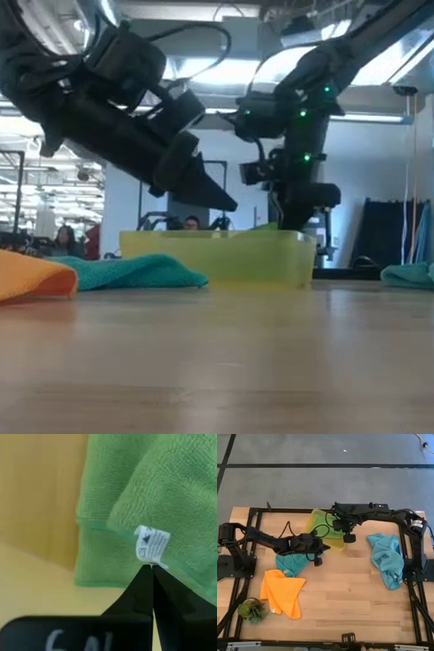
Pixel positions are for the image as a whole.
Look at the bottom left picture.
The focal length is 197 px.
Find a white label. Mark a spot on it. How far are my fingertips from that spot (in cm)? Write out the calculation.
Where the fingertips would meet: pixel (148, 575), depth: about 10.9 cm
White label: pixel (151, 547), depth: about 10.7 cm
Ahead = object depth - fingertip depth = 10.7 - 10.9 = -0.2 cm
Right of the fingertips: about 0.1 cm
Down from the fingertips: about -1.6 cm
Distance = sqrt(ahead^2 + right^2 + down^2) = sqrt((-0.2)^2 + 0.1^2 + (-1.6)^2) = 1.6 cm
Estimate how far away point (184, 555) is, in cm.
10.9
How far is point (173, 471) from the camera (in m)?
0.10
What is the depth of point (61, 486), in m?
0.13
